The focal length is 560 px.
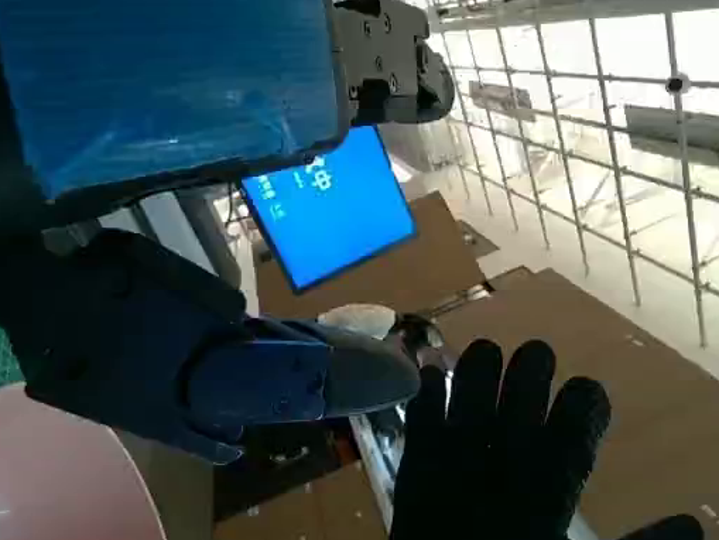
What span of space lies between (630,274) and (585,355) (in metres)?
1.11

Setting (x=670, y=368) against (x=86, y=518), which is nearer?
(x=86, y=518)

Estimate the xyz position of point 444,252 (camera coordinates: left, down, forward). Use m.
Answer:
(-0.640, -0.136, 4.215)

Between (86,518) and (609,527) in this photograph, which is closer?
(86,518)

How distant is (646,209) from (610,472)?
76.85 inches

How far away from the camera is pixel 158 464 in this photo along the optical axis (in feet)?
7.83

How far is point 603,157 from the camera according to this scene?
11.950 feet

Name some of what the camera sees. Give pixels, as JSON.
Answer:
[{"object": "glove", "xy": [519, 471]}]

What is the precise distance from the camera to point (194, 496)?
263.8cm

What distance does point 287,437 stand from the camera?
10.261 ft

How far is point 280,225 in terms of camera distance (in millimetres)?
1308

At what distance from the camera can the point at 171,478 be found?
2.46 meters

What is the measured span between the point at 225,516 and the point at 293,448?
0.50m

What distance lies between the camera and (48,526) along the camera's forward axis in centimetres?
36.7

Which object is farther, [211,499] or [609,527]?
[211,499]

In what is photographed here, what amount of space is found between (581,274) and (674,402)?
1.69 meters

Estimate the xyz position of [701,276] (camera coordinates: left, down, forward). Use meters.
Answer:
(-1.920, 0.034, 3.135)

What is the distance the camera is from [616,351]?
266.2cm
